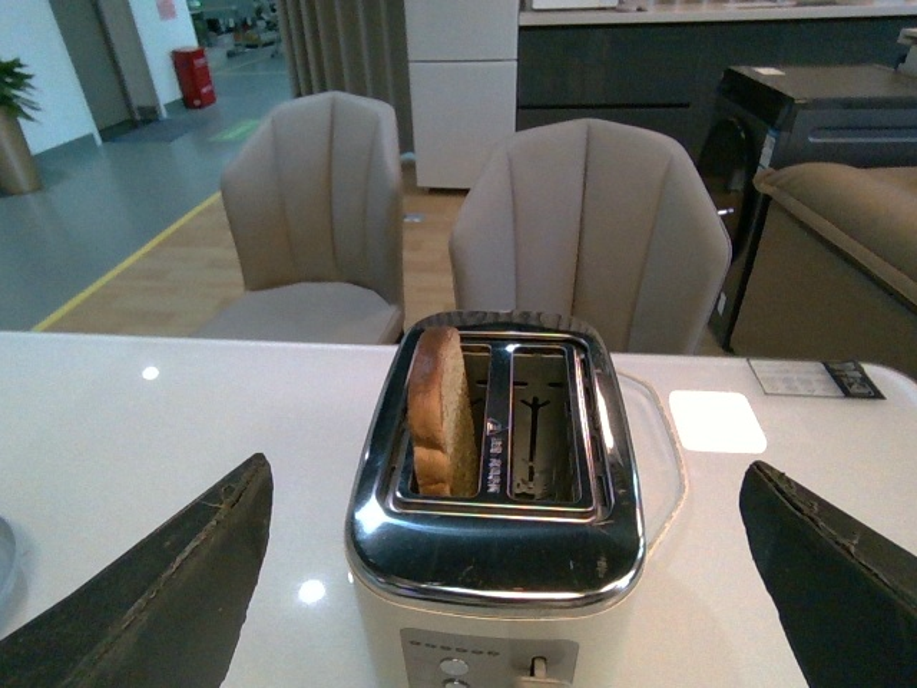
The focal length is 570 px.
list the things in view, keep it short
toaster, bread, white table, two chairs, gripper fingers, cabinets, curtain, plant, red bin-like object
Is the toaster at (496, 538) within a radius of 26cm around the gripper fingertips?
Yes.
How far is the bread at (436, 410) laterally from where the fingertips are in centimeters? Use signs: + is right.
-2.1
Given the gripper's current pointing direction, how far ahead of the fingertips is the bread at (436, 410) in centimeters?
17.6
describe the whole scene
A two-slot toaster with a shiny metal top stands on a glossy white table, with one slice of bread in the left slot and the right slot empty. Two beige padded chairs are on the far side of the table, with dark cabinets, a white cabinet or fridge and a brown padded seat behind them. Dark gripper fingers reach in from the left and right edges.
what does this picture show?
A toaster with a slice of bread in its left slot sits on a white table, with gripper fingers at both sides of the view.
